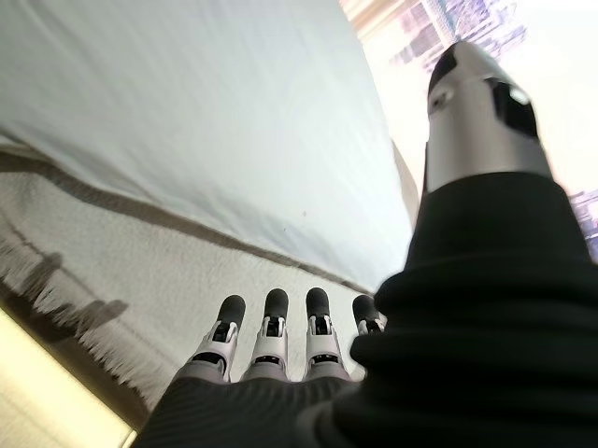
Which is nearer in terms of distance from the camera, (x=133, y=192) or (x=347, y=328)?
(x=133, y=192)

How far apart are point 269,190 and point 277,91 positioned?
214 mm

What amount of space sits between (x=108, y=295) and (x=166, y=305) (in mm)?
66

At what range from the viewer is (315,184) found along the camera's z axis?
491mm

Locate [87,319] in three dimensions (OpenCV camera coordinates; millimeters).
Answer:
(-257, 111, 349)

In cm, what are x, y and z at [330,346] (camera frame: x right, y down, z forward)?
(1.3, 4.9, 11.8)

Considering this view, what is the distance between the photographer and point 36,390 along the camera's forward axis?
427mm

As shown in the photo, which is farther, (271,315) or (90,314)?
(90,314)

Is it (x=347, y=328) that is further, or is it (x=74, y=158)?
(x=347, y=328)

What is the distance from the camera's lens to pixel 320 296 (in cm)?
14.8

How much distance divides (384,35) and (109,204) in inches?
119.62

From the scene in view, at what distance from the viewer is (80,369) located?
0.378 m

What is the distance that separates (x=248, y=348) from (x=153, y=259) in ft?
0.563

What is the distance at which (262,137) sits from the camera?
0.423 metres

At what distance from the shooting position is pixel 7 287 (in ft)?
1.115

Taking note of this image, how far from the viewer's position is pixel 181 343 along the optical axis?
382 millimetres

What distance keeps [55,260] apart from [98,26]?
265mm

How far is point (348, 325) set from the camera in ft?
1.528

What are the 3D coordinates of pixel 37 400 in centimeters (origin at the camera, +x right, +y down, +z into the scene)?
(-39.5, 26.2, 42.9)

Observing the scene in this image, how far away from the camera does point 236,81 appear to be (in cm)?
42.1

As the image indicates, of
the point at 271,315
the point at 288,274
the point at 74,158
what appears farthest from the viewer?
the point at 288,274

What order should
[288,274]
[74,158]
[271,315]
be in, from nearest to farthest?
[271,315] → [74,158] → [288,274]

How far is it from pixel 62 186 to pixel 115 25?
7.45 inches
